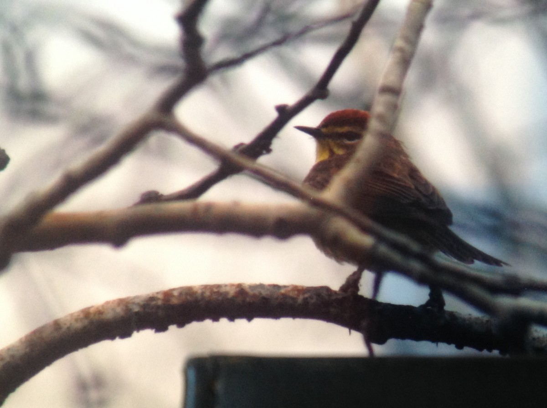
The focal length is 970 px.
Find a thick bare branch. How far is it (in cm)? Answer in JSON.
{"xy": [167, 224], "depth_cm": 45.2}
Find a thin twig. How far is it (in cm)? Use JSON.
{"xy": [277, 42], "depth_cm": 52.5}
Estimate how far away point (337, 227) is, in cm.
44.7
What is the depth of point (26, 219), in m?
0.447
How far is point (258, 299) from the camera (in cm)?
58.9
